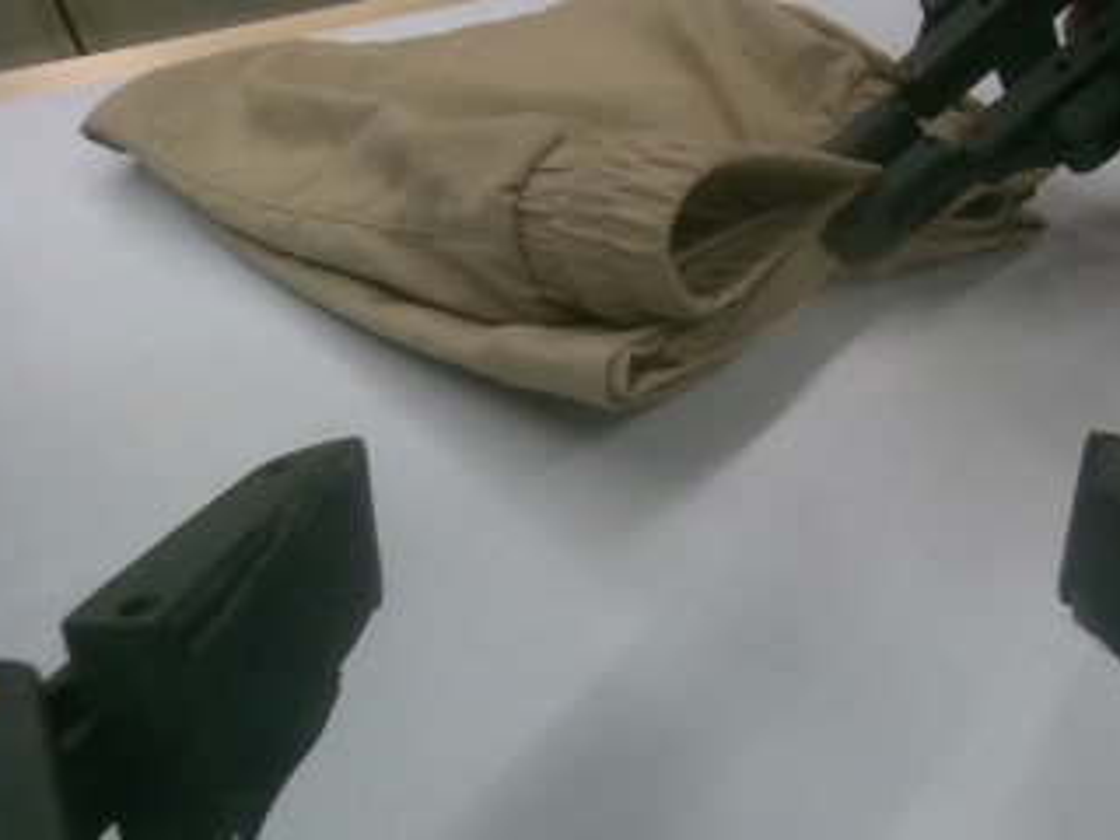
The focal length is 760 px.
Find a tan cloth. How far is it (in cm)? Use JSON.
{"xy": [544, 187], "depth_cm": 18.5}
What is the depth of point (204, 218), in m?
0.25
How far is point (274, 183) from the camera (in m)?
0.24
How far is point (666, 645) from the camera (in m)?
0.15
